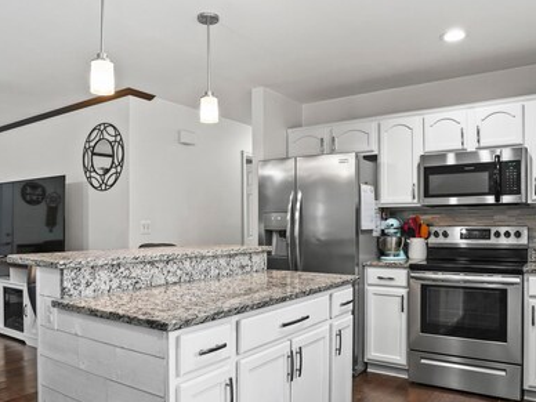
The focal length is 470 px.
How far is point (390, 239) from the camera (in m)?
3.93
